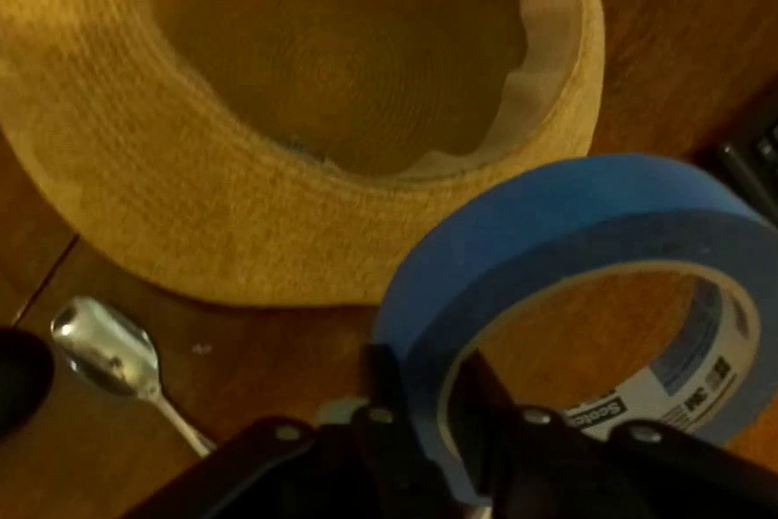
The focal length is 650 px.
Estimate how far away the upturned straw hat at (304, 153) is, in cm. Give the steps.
Physical size: about 25.3 cm
Opposite edges: (14, 153), (586, 153)
Apparent size = 586 - 14 = 572 px
Distance from the camera = focal length * physical size / apparent size = 650 * 25.3 / 572 = 28.8 cm
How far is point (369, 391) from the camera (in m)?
0.149
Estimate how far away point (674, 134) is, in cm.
40.0
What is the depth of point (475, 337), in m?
0.146
